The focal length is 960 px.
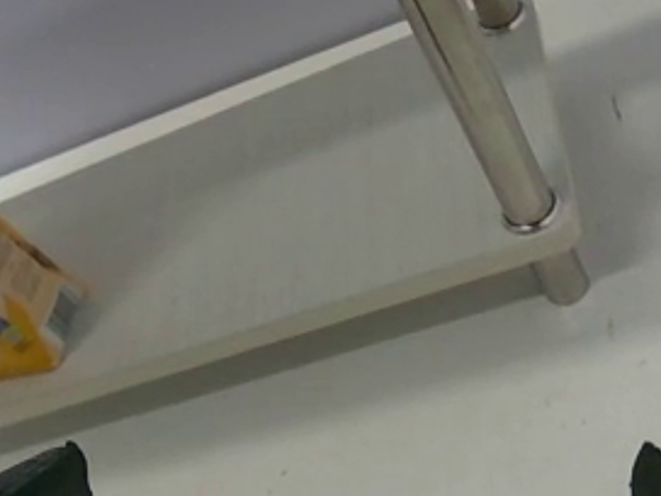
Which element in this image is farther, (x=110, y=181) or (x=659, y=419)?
(x=110, y=181)

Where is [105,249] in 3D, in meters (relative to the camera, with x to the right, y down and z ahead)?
(-0.142, 0.002, 0.621)

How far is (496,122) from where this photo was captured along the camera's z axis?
421 mm

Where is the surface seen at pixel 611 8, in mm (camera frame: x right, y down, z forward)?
(186, -157, 638)

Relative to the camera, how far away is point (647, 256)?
1.643ft

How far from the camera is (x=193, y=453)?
1.855 feet

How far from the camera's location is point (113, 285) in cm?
59.5

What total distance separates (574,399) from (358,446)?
0.396 ft

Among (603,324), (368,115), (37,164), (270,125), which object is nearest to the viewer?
(603,324)

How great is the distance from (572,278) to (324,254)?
13.3 cm

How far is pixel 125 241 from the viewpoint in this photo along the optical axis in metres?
0.617

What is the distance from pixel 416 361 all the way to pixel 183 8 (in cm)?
36.2

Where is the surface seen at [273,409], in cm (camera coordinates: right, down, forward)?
(-3.3, 9.5, 55.7)

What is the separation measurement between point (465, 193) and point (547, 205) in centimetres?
5.6

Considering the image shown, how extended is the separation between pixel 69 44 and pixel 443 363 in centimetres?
42.9

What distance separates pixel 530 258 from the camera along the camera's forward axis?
1.529 ft

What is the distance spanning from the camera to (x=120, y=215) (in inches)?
25.09

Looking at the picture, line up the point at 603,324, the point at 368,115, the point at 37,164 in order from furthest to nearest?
the point at 37,164, the point at 368,115, the point at 603,324

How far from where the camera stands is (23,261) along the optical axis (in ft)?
1.832

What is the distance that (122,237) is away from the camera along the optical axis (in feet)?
2.040

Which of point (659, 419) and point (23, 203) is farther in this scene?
point (23, 203)

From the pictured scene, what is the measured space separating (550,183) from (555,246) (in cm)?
3.1

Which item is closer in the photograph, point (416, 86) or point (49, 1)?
point (416, 86)
